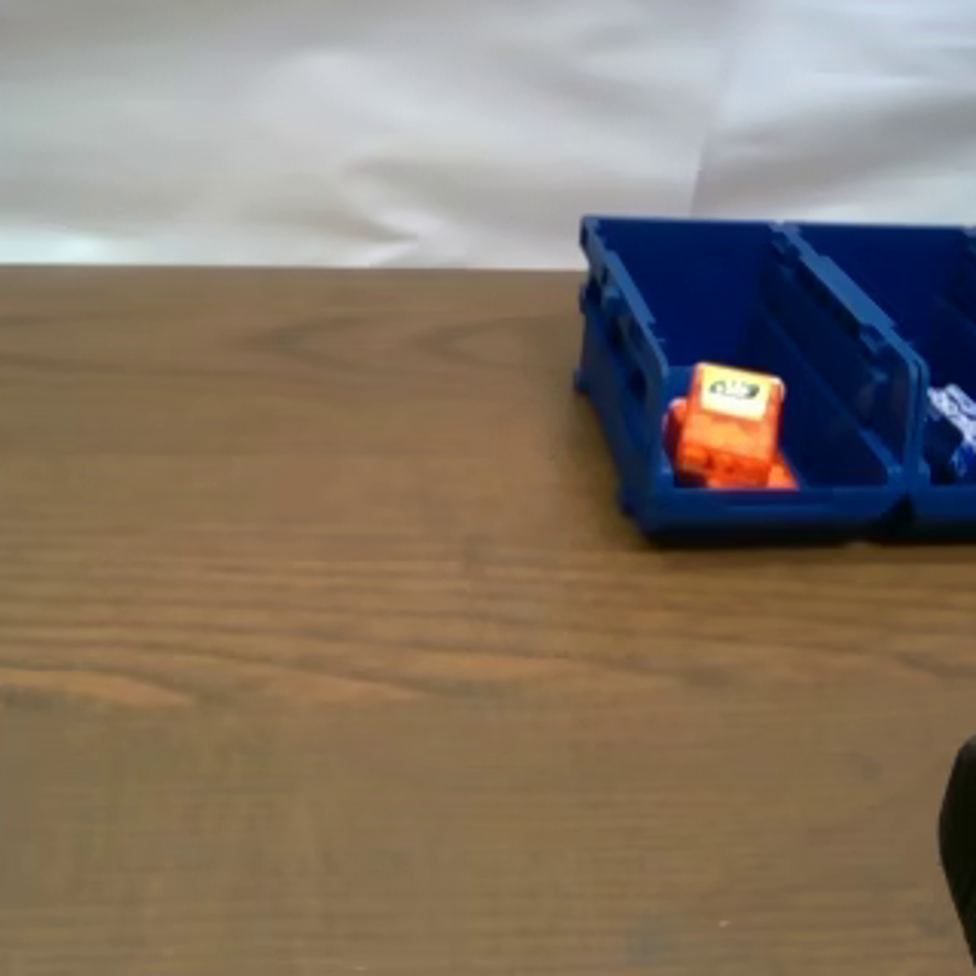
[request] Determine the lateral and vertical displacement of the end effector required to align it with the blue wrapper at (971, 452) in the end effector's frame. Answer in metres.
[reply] Move 0.196 metres right and 0.114 metres down.
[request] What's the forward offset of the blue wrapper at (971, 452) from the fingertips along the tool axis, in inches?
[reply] 11.7 inches from the fingertips.
